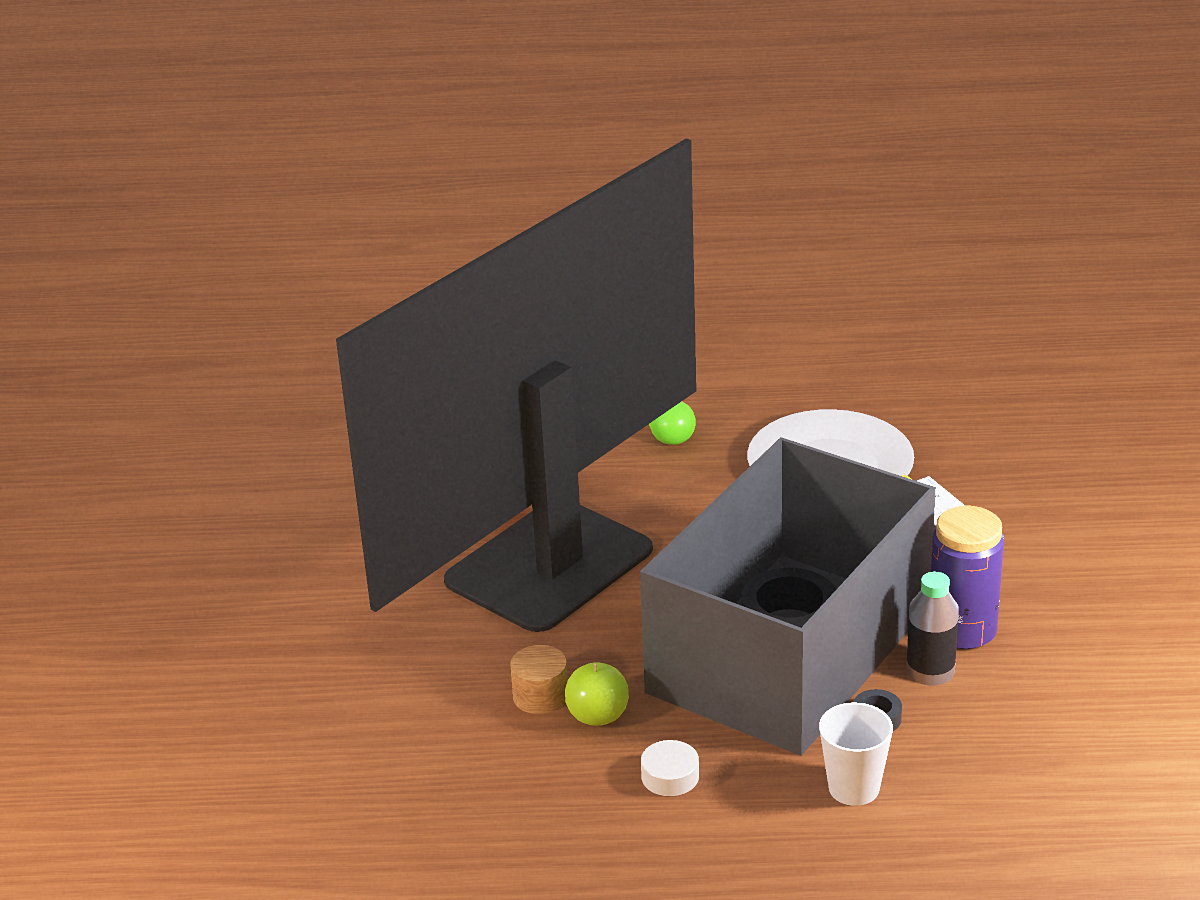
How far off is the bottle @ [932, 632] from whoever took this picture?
7.8 ft
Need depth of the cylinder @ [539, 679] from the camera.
7.8 ft
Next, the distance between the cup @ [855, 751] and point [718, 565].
1.1 ft
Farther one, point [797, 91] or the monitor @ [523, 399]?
point [797, 91]
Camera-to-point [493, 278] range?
7.7 ft
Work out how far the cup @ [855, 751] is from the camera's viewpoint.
7.2 ft
